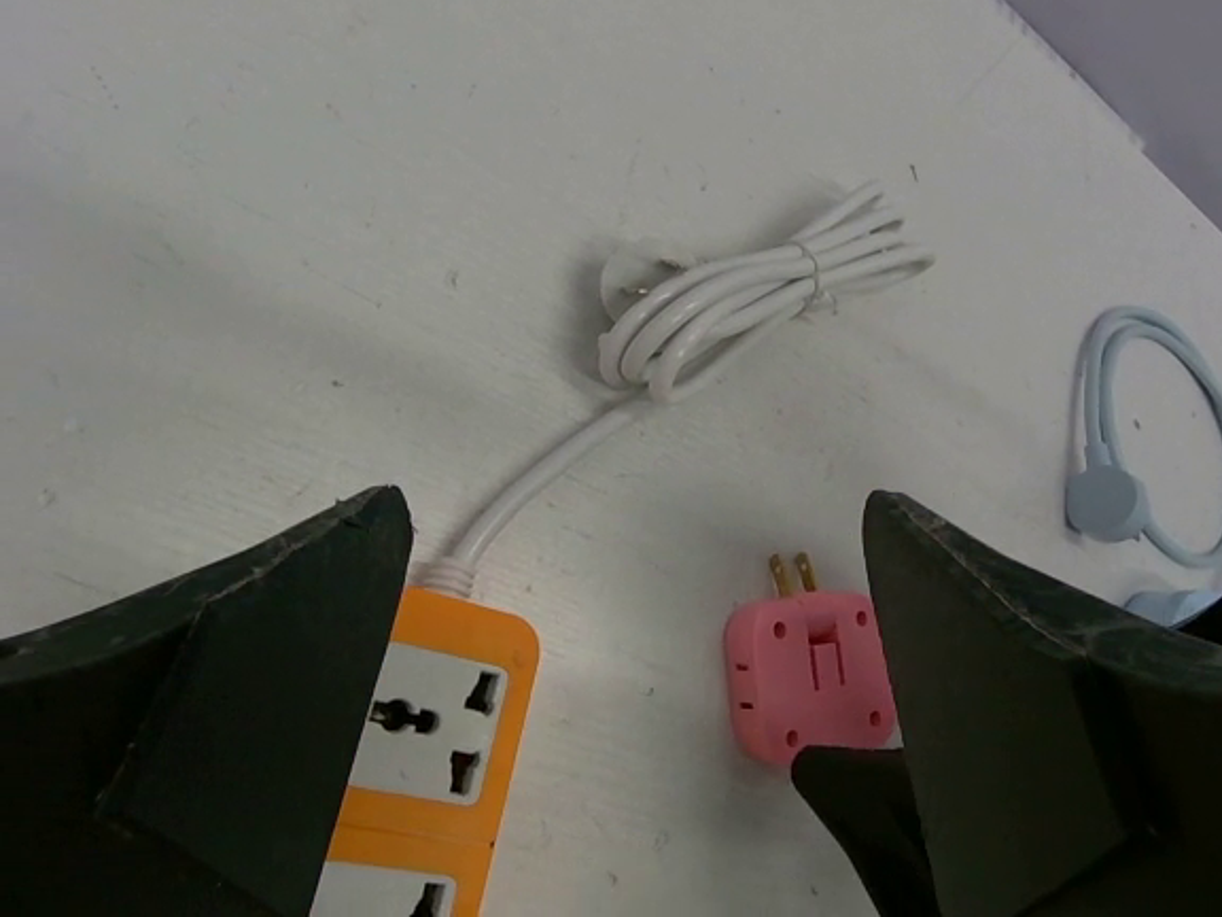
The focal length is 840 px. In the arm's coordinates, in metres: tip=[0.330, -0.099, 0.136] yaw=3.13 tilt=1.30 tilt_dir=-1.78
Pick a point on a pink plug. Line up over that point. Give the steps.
Pink plug: pixel (809, 682)
Where the gripper would land: (414, 587)
Error right in the picture ≈ 0.136 m
Error up in the picture ≈ -0.023 m
Picture right, in the arm's axes = (cos(yaw), sin(yaw)) = (cos(3.13), sin(3.13)) = (-1.000, 0.012)
Picture up, in the arm's axes = (-sin(yaw), cos(yaw)) = (-0.012, -1.000)
Move = error right × picture right + error up × picture up = 0.136 × (-1.000, 0.012) + (-0.023) × (-0.012, -1.000) = (-0.136, 0.025) m
Target = tip + move = (0.330, -0.099) + (-0.136, 0.025) = (0.194, -0.074) m
Distance to move = √((-0.136)² + 0.025²) = 0.138 m
Already lined up (within 0.02 m)? 0.138 ≥ 0.02, so no
